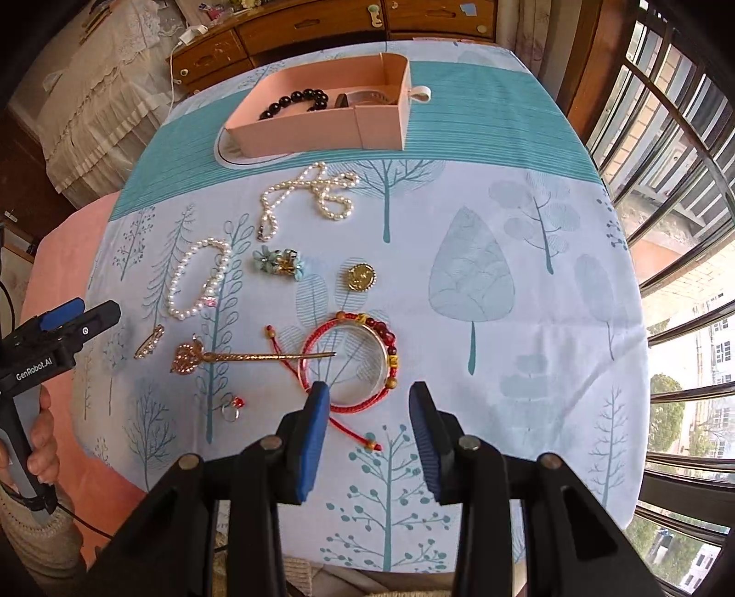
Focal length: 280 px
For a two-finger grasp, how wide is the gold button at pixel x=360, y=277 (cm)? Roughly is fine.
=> approx. 2 cm
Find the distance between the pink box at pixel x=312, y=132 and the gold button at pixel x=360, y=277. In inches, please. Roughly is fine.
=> approx. 6 in
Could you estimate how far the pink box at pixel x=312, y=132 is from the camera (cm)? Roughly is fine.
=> approx. 21 cm
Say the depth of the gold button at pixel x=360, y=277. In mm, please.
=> approx. 183 mm
